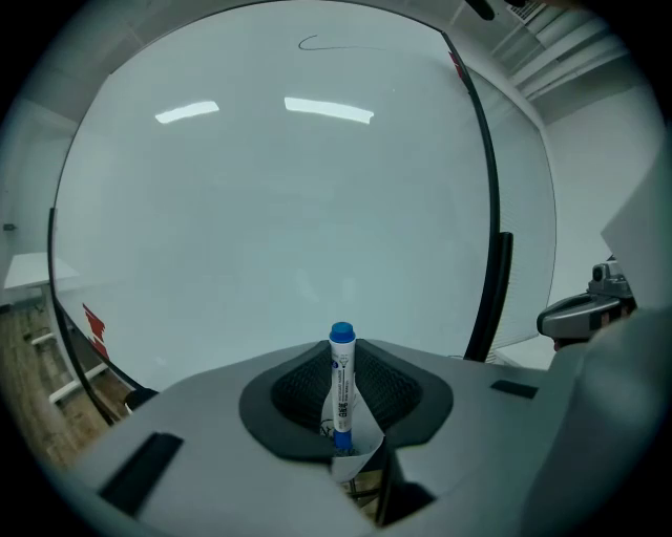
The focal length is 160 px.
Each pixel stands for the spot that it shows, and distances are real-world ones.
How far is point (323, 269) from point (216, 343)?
0.130 meters

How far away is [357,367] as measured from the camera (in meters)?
0.103

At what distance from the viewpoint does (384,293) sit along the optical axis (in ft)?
0.451

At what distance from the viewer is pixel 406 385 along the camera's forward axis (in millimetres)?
61

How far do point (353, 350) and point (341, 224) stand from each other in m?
0.097

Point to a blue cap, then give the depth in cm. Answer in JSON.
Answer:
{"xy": [341, 330], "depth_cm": 10.5}

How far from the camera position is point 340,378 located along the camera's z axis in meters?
0.105

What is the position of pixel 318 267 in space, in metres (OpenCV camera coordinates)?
(-0.016, 0.001, 0.129)

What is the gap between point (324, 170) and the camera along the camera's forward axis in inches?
4.79

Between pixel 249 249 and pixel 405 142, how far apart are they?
7.02 inches

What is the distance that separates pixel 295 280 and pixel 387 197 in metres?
0.107

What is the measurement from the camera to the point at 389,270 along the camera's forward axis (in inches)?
5.35

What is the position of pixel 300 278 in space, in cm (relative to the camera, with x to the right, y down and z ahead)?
(-3.1, 1.0, 12.8)

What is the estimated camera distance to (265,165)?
0.115 metres

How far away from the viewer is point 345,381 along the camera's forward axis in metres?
0.105
